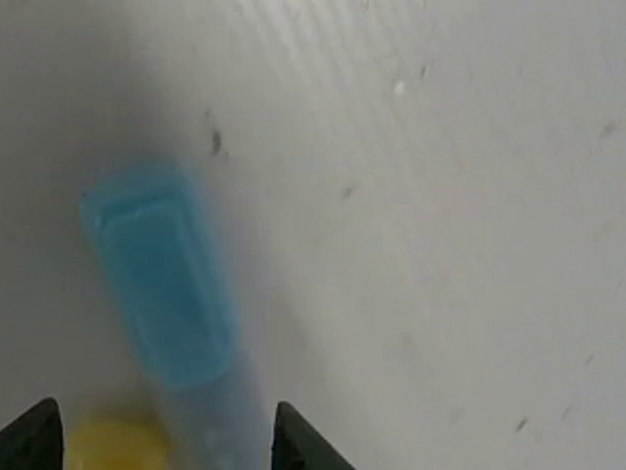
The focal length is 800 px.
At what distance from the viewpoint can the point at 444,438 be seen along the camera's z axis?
0.205 meters

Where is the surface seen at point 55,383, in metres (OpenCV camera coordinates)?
(-0.059, 0.034, 0.175)

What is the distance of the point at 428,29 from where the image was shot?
0.165 meters

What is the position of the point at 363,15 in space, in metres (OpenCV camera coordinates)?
(0.009, -0.042, 0.161)

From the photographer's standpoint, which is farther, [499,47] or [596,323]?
[596,323]

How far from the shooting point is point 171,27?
6.04 inches

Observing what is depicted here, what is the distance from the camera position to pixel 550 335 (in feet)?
0.655

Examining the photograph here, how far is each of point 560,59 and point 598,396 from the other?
0.088 meters

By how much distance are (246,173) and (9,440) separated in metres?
0.076

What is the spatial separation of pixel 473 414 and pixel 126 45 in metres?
0.122

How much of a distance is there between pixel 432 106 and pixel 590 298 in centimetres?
6.4

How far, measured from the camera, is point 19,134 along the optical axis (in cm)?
15.4

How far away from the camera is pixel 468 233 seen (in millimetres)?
184

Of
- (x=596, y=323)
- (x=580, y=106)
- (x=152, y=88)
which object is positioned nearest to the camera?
(x=152, y=88)

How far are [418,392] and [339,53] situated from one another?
84 mm

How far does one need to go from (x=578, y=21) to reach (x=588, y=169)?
0.032 m

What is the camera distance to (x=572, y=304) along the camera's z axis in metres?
0.198

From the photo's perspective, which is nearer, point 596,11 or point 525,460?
point 596,11

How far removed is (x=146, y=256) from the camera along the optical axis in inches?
6.05

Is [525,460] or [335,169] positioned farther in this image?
[525,460]

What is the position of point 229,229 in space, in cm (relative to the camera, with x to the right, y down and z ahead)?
(-1.8, -0.1, 17.1)

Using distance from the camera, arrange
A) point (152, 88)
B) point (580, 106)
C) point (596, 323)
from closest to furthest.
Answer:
point (152, 88) → point (580, 106) → point (596, 323)

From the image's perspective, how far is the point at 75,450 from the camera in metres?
0.174
